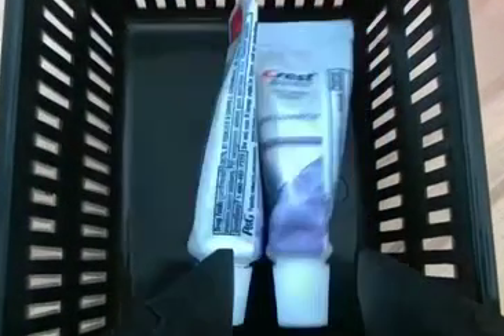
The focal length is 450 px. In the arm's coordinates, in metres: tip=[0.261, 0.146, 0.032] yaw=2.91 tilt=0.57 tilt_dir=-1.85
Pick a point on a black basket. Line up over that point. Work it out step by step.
Black basket: pixel (119, 10)
Spot straight below the gripper: (292, 276)
Error right in the image ≈ -0.057 m
Error up in the image ≈ 0.087 m
Image right, in the arm's axes = (cos(yaw), sin(yaw)) = (cos(2.91), sin(2.91)) = (-0.973, 0.230)
Image up, in the arm's axes = (-sin(yaw), cos(yaw)) = (-0.230, -0.973)
Move = error right × image right + error up × image up = -0.057 × (-0.973, 0.230) + 0.087 × (-0.230, -0.973) = (0.035, -0.098) m
New position = tip + move = (0.261, 0.146) + (0.035, -0.098) = (0.296, 0.048) m
Distance to move = √(0.035² + (-0.098)²) = 0.104 m
Lined up before moving (within 0.02 m)? 0.104 ≥ 0.02, so no
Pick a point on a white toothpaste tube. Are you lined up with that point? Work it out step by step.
White toothpaste tube: pixel (305, 48)
Spot straight below the gripper: (292, 276)
Error right in the image ≈ 0.005 m
Error up in the image ≈ 0.071 m
Image right, in the arm's axes = (cos(yaw), sin(yaw)) = (cos(2.91), sin(2.91)) = (-0.973, 0.230)
Image up, in the arm's axes = (-sin(yaw), cos(yaw)) = (-0.230, -0.973)
Move = error right × image right + error up × image up = 0.005 × (-0.973, 0.230) + 0.071 × (-0.230, -0.973) = (-0.021, -0.068) m
New position = tip + move = (0.261, 0.146) + (-0.021, -0.068) = (0.240, 0.078) m
Distance to move = √((-0.021)² + (-0.068)²) = 0.071 m
Lined up (within 0.02 m)? 0.071 ≥ 0.02, so no
